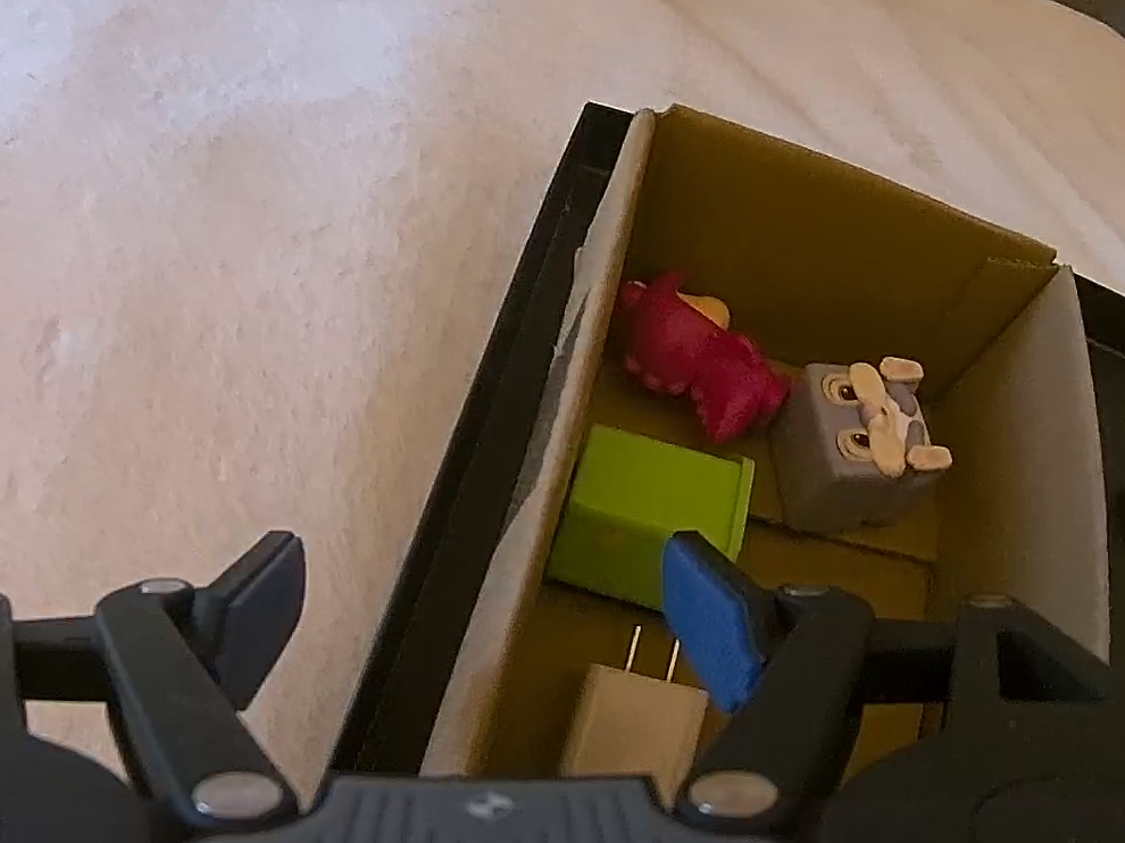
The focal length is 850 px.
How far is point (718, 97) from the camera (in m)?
0.438
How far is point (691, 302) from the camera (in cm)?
28.5
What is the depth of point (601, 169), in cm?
36.1
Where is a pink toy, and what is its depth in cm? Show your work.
Location: (675, 350)
Edge pixels: (659, 392), (718, 327)
Apparent size = √((718 - 659)² + (392 - 327)²) = 88 px
Actual size ≈ 2.9 cm
Distance = focal length × actual size / apparent size = 850 × 2.9 / 88 = 28.0 cm
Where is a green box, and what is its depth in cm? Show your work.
Location: (638, 489)
Edge pixels: (630, 601), (676, 445)
Apparent size = √((676 - 630)² + (601 - 445)²) = 163 px
Actual size ≈ 4.7 cm
Distance = focal length × actual size / apparent size = 850 × 4.7 / 163 = 24.5 cm
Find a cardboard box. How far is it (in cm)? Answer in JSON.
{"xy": [833, 263], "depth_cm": 26.8}
